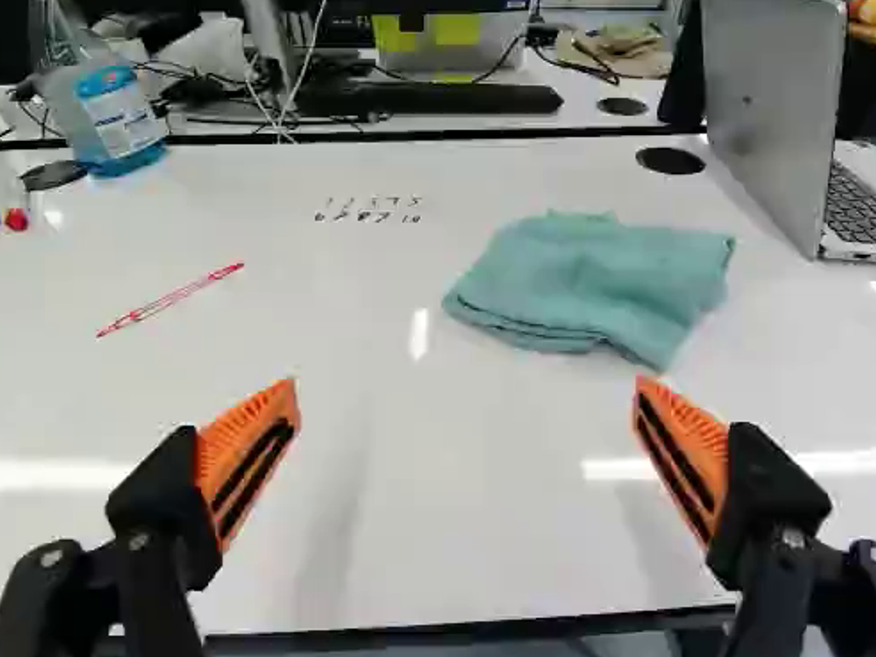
wondering how long the green towel at (595, 282) is
Answer in cm. Digits only.
Answer: 20.3
Is it the thin silvery laptop at (773, 86) or the green towel at (595, 282) that's closer to the camera?
Answer: green towel
Work out whether the worktop at (373, 442) or the thin red scrawl at (171, 300) is the more distant one.
Answer: thin red scrawl
